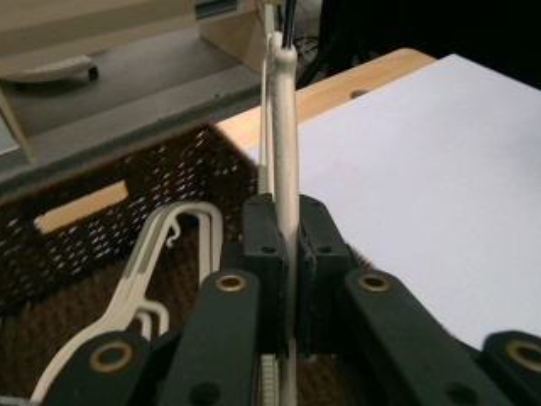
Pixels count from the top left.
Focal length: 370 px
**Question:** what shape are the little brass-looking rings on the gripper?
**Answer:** they're round.

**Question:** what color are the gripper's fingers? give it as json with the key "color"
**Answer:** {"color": "black"}

**Question:** the basket at <12, 246> or point <464, 225> nearer to camera
Reply in plain English.
**Answer:** The closer one is the basket at <12, 246>.

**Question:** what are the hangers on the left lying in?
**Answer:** they're lying in a woven basket.

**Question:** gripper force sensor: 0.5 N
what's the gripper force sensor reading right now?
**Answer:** the gripper force sensor reads 0.5 N.

**Question:** camera to point <75, 229> distance pls
No need to be exact. Reply in plain English.
**Answer:** 0.31 m or so.

**Question:** How far is point <68, 112> from where the picture was taken? No need to be exact. Reply in plain English.
**Answer:** Its depth is about 1.53 m.

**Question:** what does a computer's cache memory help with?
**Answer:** it keeps often-used data close by so the computer can get to it faster.

**Question:** Please determine how far apart point <362, 274> and the basket at <12, 246> are. No need to be exact. Reply in plain English.
**Answer:** That's roughly 0.30 m.

